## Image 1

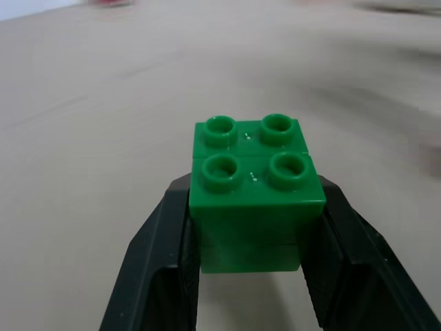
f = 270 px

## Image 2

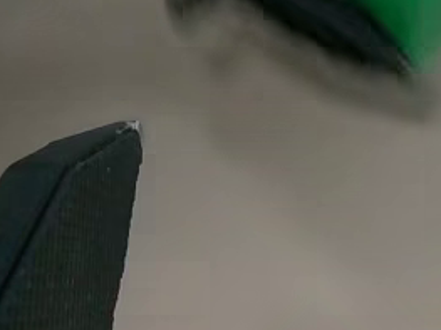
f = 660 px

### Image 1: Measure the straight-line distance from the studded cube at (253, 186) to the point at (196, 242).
Looks like 2 centimeters.

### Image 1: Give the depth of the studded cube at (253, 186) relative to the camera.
Somewhere near 7 centimeters.

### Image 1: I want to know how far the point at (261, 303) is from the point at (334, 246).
Estimated: 4 centimeters.

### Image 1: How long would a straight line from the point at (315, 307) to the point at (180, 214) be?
About 4 centimeters apart.

